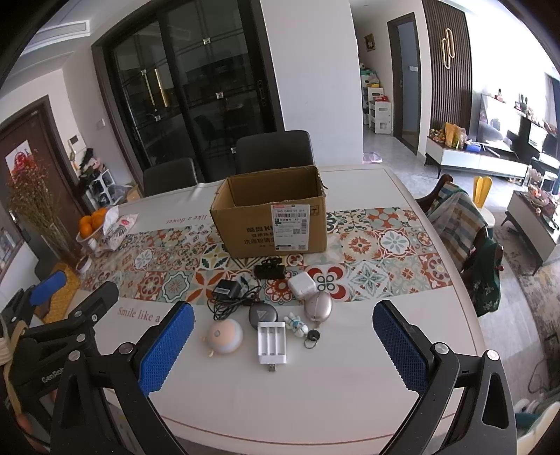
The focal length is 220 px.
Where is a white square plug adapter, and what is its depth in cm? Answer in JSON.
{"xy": [302, 284], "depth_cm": 41.0}
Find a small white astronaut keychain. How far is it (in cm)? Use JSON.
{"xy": [298, 326], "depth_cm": 35.2}
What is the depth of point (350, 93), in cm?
123.2
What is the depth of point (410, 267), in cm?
42.1
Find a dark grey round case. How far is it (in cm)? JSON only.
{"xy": [263, 316], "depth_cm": 37.3}
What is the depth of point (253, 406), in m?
0.277
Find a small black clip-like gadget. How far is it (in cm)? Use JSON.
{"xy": [270, 270], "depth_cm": 45.6}
